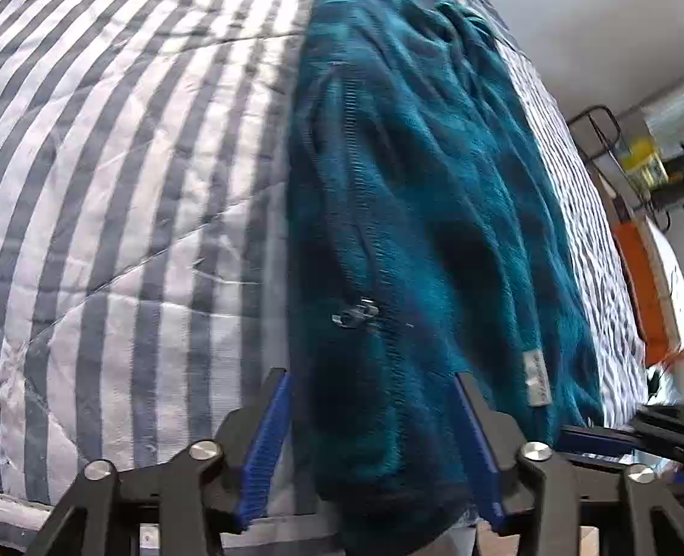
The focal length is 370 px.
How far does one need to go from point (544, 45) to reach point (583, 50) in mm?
247

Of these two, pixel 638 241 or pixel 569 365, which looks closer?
pixel 569 365

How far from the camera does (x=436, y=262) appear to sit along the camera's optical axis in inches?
7.38

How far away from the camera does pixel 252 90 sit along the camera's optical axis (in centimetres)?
19.8

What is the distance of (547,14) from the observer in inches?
53.11

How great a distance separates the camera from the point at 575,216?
1.505 ft

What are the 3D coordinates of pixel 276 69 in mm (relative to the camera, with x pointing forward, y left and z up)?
(216, 45, 136)

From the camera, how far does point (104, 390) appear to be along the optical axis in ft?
0.37

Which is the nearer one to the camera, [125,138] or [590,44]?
[125,138]

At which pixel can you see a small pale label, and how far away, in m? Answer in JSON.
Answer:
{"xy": [535, 381], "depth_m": 0.184}

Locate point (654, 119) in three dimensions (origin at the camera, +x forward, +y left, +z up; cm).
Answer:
(142.2, -173.9, 91.8)

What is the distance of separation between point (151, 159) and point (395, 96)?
146 mm

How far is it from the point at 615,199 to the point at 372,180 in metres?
2.14

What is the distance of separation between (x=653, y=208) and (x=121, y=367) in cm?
314.4

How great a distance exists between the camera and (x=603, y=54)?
4.791ft

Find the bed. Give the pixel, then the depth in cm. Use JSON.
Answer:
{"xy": [82, 193], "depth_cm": 12.9}

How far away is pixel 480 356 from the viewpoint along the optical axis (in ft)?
0.61

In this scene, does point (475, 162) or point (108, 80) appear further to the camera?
point (475, 162)

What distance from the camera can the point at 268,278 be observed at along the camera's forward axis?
0.17 meters
